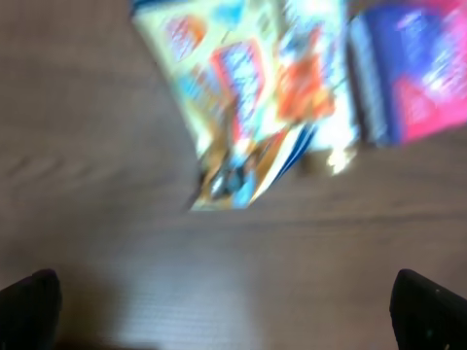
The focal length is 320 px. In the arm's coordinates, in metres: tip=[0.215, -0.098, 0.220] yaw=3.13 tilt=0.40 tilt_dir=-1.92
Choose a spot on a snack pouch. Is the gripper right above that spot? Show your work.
Snack pouch: pixel (427, 43)
Where the gripper would land: (186, 189)
Offset right in the image: about 0.211 m
Offset up in the image: about 0.140 m
Image right, in the arm's axes = (cos(yaw), sin(yaw)) = (cos(3.13), sin(3.13)) = (-1.000, 0.012)
Image up, in the arm's axes = (-sin(yaw), cos(yaw)) = (-0.012, -1.000)
Move = offset right * image right + offset up * image up = 0.211 * (-1.000, 0.012) + 0.140 * (-0.012, -1.000) = (-0.213, -0.137) m
New position = tip + move = (0.215, -0.098) + (-0.213, -0.137) = (0.002, -0.235) m
Length of the move = sqrt((-0.213)^2 + (-0.137)^2) = 0.253 m
Lined up (within 0.02 m)? 0.253 >= 0.02, so no
